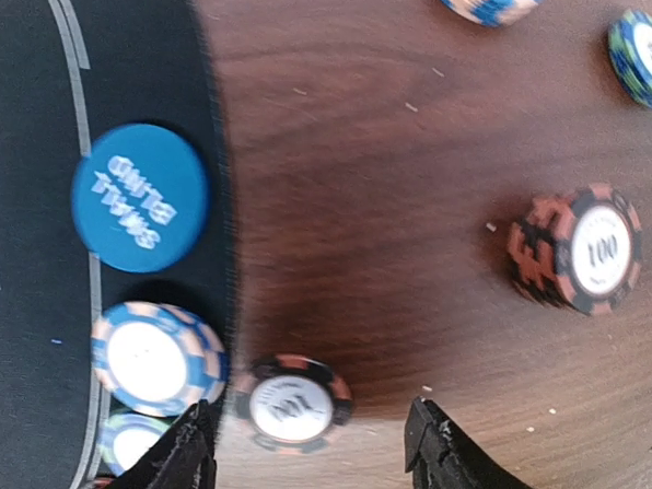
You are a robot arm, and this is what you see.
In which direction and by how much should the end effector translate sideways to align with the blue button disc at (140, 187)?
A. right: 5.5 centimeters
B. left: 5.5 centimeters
B.
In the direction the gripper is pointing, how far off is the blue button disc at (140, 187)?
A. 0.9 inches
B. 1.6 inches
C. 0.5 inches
B.
